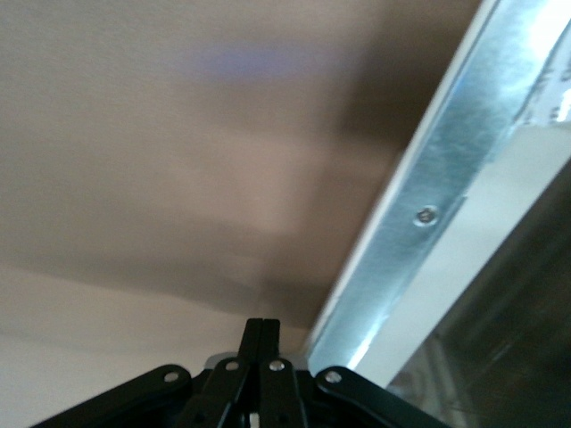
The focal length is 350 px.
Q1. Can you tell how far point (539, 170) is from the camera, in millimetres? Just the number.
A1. 116

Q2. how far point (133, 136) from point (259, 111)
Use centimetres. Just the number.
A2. 5.0

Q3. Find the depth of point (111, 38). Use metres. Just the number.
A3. 0.113

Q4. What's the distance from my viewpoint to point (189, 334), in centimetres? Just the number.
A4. 19.1

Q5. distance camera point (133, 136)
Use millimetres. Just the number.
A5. 131

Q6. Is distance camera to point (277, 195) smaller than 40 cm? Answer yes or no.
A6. yes

